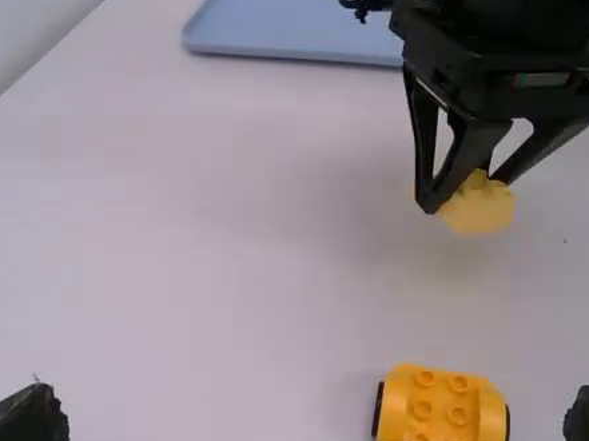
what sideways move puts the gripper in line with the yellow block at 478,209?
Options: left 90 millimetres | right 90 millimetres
right 90 millimetres
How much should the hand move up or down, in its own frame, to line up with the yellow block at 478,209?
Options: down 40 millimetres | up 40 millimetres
down 40 millimetres
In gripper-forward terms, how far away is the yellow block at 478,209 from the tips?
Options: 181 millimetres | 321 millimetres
181 millimetres
